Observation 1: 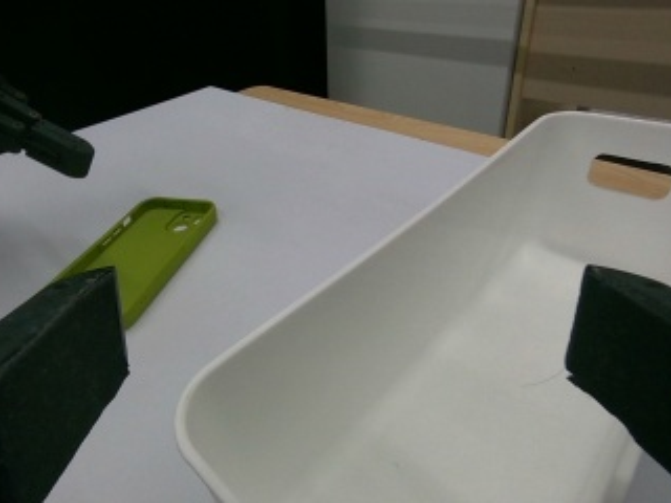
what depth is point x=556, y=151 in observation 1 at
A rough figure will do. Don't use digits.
Twenty-eight centimetres
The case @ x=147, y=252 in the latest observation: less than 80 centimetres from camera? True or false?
True
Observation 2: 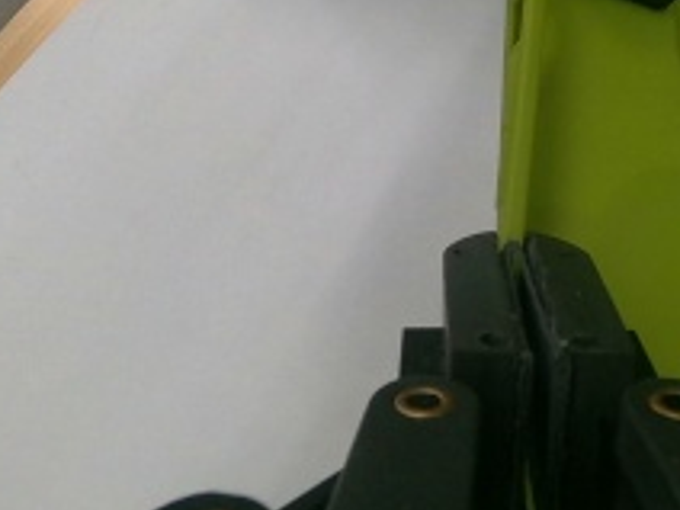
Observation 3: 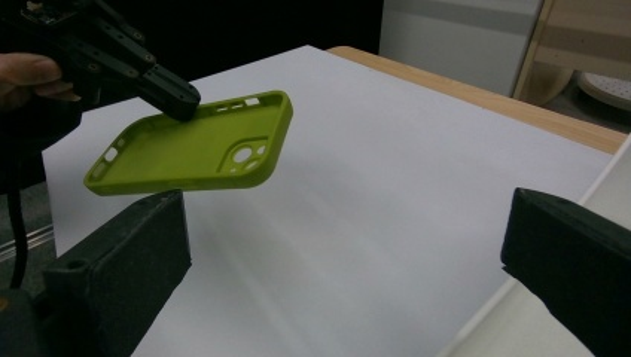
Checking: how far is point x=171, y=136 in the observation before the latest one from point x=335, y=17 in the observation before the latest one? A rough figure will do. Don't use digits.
Nine centimetres
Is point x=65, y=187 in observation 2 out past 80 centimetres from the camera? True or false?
False
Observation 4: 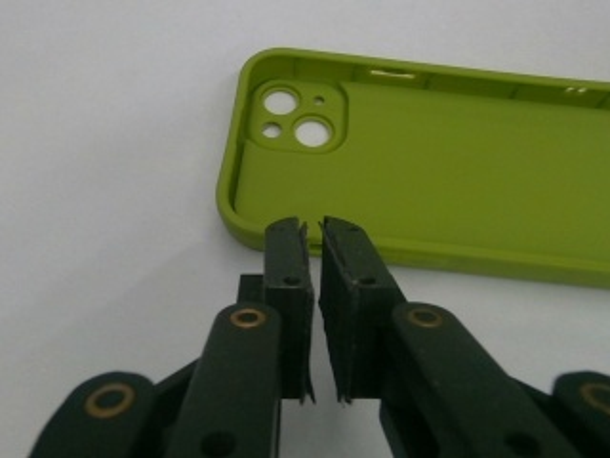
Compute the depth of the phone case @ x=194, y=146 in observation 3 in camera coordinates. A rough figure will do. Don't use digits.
Twenty-two centimetres
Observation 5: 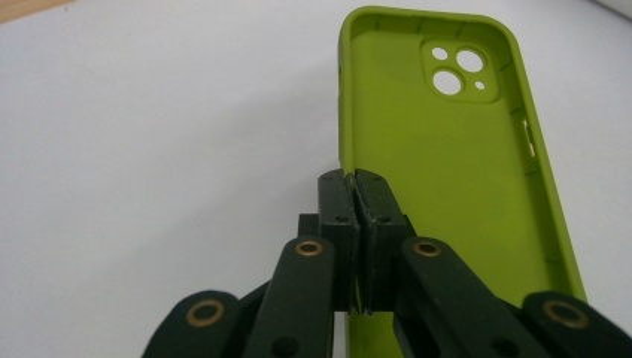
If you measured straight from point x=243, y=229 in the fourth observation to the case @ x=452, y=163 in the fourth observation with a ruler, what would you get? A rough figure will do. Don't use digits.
Eight centimetres
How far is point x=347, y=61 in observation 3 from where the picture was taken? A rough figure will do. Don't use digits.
Sixty-one centimetres
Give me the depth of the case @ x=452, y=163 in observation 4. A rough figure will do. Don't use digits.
Fifteen centimetres
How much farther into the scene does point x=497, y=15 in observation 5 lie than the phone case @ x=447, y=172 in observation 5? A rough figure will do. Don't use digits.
Seventeen centimetres
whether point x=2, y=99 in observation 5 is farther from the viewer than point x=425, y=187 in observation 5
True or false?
True
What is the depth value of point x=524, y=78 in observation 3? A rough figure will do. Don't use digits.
One hundred thirty-four centimetres
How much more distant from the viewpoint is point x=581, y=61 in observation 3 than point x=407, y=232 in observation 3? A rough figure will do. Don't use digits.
Ninety-one centimetres
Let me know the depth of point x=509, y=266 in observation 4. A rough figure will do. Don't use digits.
Thirteen centimetres
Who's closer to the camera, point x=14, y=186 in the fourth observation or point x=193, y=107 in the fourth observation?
Point x=14, y=186 in the fourth observation
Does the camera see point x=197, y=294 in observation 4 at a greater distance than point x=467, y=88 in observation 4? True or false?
False
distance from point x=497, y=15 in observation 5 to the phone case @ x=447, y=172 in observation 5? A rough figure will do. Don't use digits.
Twenty-four centimetres
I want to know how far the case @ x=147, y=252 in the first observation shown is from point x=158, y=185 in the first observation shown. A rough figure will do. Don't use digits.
Thirteen centimetres
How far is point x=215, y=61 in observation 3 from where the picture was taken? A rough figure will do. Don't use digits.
One hundred eighteen centimetres
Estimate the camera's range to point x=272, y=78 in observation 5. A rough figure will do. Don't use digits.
Twenty-four centimetres
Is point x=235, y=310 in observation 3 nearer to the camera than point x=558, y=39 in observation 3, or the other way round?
Point x=235, y=310 in observation 3
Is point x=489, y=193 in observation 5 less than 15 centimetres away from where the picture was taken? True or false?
True
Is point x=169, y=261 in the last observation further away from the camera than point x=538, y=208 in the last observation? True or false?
True
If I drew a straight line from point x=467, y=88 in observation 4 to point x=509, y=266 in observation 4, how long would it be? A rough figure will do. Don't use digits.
Seven centimetres
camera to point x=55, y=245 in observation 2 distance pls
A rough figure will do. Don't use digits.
Thirty-three centimetres
